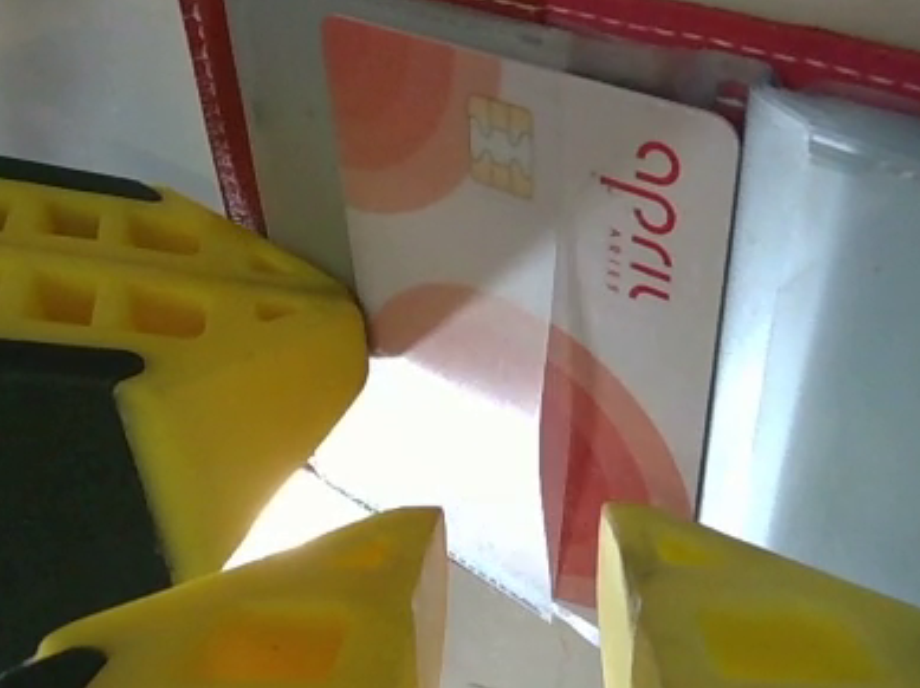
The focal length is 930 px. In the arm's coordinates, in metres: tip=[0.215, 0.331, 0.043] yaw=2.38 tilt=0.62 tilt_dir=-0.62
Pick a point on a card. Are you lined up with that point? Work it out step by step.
Card: at (540, 213)
Where the gripper would land if lowered straight down: (638, 420)
Offset right in the image ≈ -0.014 m
Offset up in the image ≈ 0.024 m
Image right, in the arm's axes = (cos(yaw), sin(yaw)) = (cos(2.38), sin(2.38)) = (-0.724, 0.690)
Image up, in the arm's axes = (-sin(yaw), cos(yaw)) = (-0.690, -0.724)
Move = offset right × image right + offset up × image up = -0.014 × (-0.724, 0.690) + 0.024 × (-0.690, -0.724) = (-0.006, -0.027) m
New position = tip + move = (0.215, 0.331) + (-0.006, -0.027) = (0.209, 0.304) m
Distance to move = √((-0.006)² + (-0.027)²) = 0.028 m
Lined up (within 0.02 m)? 0.028 ≥ 0.02, so no
